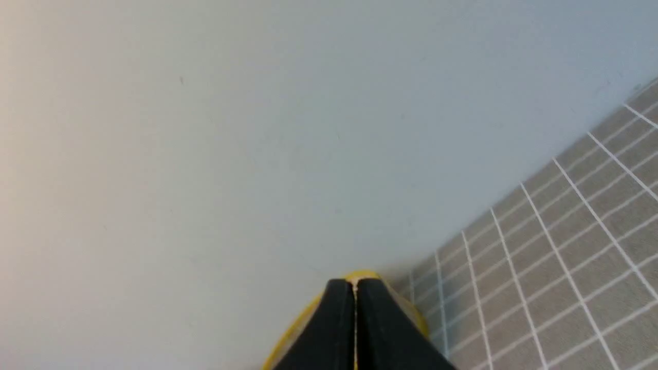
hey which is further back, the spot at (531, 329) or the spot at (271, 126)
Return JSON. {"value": "spot at (271, 126)"}
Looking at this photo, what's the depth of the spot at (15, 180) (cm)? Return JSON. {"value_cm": 61.4}
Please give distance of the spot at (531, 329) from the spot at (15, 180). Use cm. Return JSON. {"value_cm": 64.2}
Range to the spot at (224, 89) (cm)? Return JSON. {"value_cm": 55.1}
